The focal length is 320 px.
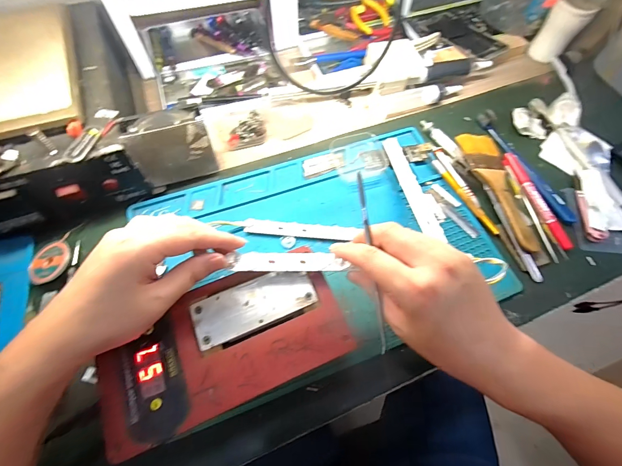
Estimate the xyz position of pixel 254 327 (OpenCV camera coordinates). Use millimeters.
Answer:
(-46, 77, 260)

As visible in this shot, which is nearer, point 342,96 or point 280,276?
point 280,276

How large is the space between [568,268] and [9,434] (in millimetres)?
498

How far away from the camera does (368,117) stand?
0.450 metres

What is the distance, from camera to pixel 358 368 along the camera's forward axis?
301 mm

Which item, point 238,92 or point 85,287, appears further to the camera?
point 238,92

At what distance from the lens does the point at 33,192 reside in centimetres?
30.7

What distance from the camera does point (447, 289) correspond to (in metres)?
0.208

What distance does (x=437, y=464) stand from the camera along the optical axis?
465mm

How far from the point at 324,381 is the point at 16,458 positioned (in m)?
0.217

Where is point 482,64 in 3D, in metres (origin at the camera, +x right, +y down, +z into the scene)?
(0.253, -0.248, 0.457)

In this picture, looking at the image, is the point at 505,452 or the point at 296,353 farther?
the point at 505,452

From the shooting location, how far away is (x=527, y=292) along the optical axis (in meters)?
0.333

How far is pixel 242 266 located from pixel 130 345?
0.343 feet

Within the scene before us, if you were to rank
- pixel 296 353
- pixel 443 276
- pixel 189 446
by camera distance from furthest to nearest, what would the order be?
1. pixel 189 446
2. pixel 296 353
3. pixel 443 276

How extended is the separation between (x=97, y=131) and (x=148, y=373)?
22.8 cm

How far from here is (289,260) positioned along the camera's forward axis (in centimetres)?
27.9

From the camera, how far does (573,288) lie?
338 millimetres

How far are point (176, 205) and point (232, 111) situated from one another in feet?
0.513

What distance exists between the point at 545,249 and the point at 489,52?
0.336 meters

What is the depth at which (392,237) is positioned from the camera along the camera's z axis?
0.776 feet

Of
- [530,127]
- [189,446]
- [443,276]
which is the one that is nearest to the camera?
[443,276]

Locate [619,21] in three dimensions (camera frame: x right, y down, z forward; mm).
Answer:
(409, -280, 406)
